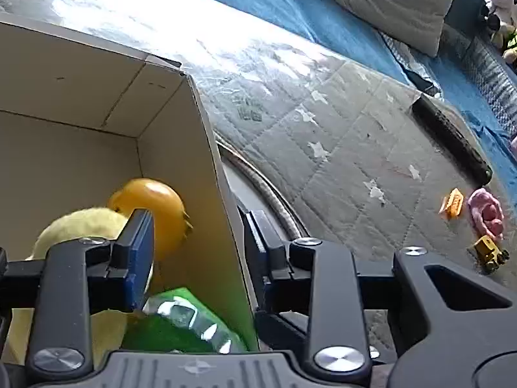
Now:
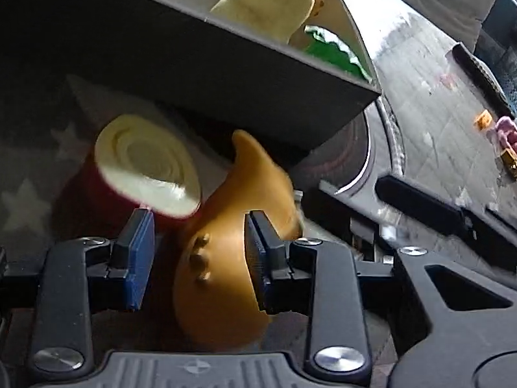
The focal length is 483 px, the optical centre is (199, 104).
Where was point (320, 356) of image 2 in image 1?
on the gripper
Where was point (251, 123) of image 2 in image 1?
out of view
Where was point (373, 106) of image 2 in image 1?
hidden
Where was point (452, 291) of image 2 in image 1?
on the gripper
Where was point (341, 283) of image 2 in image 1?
on the gripper
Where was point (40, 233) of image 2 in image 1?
out of view
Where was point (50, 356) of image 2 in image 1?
on the gripper
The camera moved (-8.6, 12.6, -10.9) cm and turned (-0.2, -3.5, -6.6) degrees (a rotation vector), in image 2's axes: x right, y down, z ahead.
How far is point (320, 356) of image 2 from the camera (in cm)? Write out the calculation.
Match in image 1: it moves with the camera, so can't triangulate
Depth by eye ≈ 6.3 cm
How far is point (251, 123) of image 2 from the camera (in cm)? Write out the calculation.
Match in image 1: out of view, so can't triangulate
Depth by eye ≈ 29.9 cm
